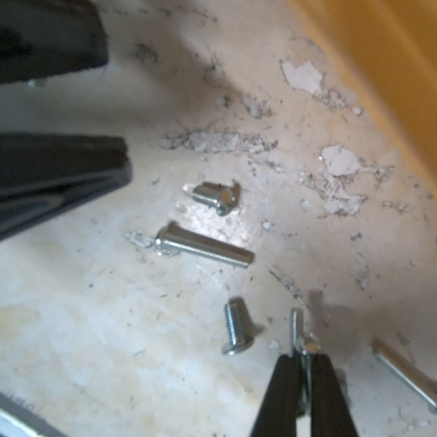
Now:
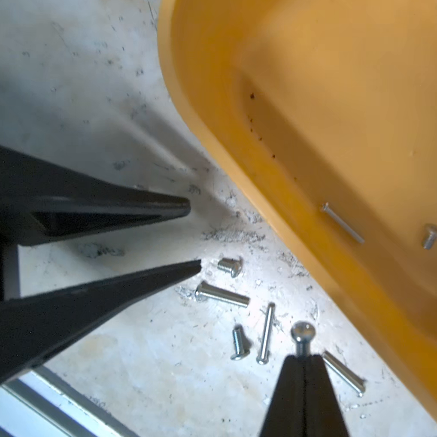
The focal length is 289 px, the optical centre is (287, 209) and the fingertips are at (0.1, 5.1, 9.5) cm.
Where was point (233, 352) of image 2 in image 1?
[226, 340]
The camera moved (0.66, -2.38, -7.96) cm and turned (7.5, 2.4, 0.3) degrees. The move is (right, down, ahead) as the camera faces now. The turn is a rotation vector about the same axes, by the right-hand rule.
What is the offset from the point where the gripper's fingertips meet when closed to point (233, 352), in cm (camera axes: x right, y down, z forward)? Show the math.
Match in image 1: (226, 340)
Lens distortion: small, but non-square pixels can throw off triangulation
Depth ≈ 18.4 cm
Right of the camera ≈ -3.5 cm
Down from the camera ≈ 8.5 cm
From the fingertips = (right, down, depth) − fingertips = (-3.5, 8.5, 18.4) − (0.1, 5.1, 9.5) = (-3.6, 3.4, 8.9) cm
Between the fingers? no
